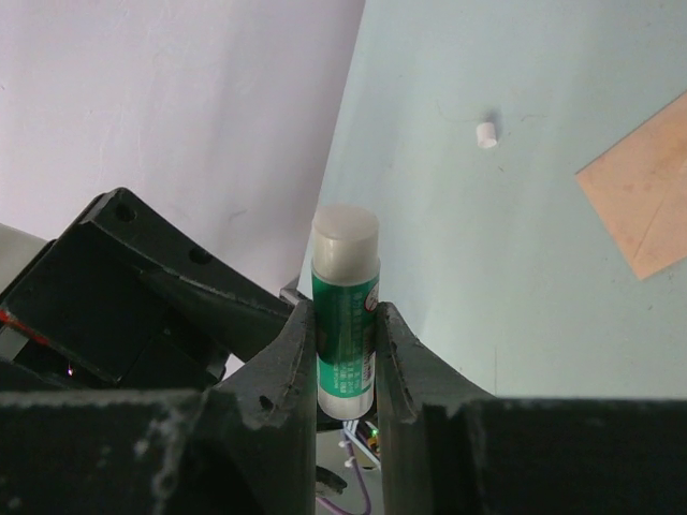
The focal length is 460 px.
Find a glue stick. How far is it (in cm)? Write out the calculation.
Pixel: (345, 224)
Opposite edges: (316, 312), (374, 312)
Apparent span = 374 - 316 = 58 px
Actual span: about 1.6 cm
Distance = focal length * actual span / apparent span = 460 * 1.6 / 58 = 12.7 cm
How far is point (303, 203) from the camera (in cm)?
83.3
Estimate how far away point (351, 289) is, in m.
0.12
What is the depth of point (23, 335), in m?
0.16
